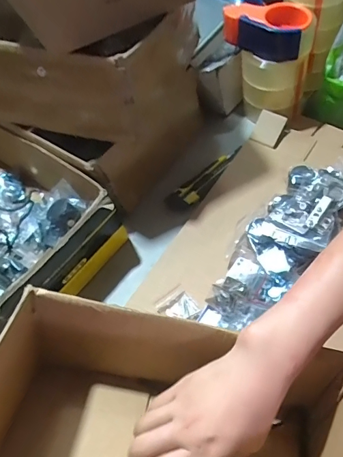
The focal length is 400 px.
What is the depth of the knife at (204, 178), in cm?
67.9
